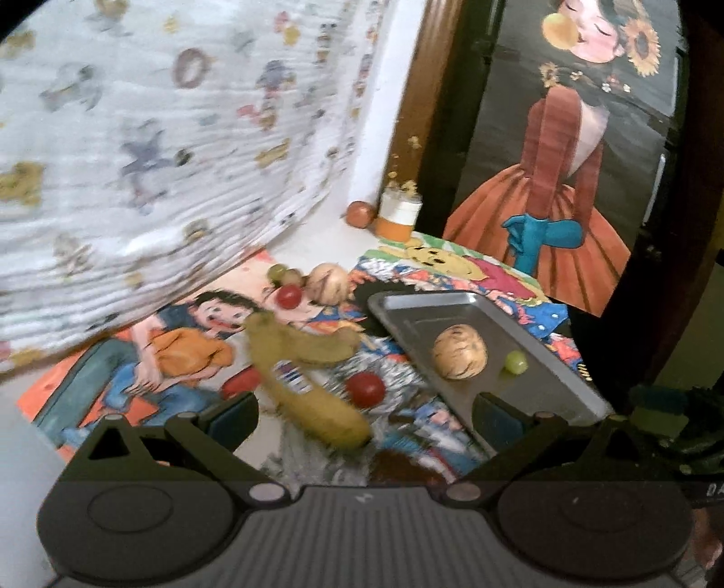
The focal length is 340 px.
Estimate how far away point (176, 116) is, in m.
0.198
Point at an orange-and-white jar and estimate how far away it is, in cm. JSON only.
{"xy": [398, 217], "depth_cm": 66.6}
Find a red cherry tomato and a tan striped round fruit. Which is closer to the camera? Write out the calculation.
Red cherry tomato: pixel (364, 388), depth ≈ 25.4 cm
Tan striped round fruit: pixel (459, 352), depth ≈ 30.4 cm
Compare the depths: 25.4 < 30.4
Closer: red cherry tomato
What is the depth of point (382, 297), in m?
0.426
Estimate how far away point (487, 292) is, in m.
0.534
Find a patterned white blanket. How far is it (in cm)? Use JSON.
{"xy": [158, 135], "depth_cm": 19.2}
